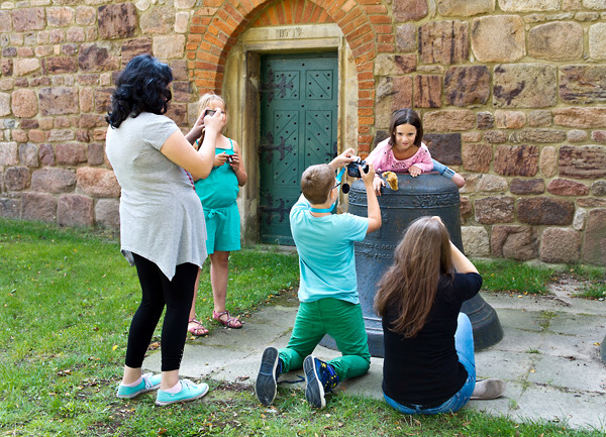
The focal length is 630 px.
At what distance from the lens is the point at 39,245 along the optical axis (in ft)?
25.0

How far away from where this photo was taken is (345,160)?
3432mm

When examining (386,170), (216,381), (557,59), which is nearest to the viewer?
(216,381)

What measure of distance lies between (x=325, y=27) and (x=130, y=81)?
469cm

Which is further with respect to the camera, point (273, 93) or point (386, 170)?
point (273, 93)

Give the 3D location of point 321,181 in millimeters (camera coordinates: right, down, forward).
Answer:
(95, -189, 3164)

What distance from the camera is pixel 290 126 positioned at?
308 inches

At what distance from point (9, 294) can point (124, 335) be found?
1.68m

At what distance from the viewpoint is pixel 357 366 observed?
3465 millimetres

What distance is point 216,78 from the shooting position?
7.66 metres

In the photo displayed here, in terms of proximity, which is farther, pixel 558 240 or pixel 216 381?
pixel 558 240

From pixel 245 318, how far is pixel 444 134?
10.2 ft

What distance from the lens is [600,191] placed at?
6.21 meters

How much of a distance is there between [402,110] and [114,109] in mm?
1933

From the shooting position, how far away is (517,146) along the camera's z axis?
21.1 ft

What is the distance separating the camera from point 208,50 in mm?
7656

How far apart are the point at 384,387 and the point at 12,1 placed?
8378mm

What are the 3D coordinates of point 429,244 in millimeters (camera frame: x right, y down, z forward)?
(588, 122, 2902)

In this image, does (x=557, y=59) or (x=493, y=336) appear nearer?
(x=493, y=336)

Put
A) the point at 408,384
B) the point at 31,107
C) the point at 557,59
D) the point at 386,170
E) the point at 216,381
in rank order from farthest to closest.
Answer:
the point at 31,107 → the point at 557,59 → the point at 386,170 → the point at 216,381 → the point at 408,384

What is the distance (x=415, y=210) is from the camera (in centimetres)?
400

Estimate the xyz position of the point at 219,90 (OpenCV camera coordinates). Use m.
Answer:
(-1.03, -1.59, 7.73)

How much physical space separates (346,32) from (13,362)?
479 centimetres
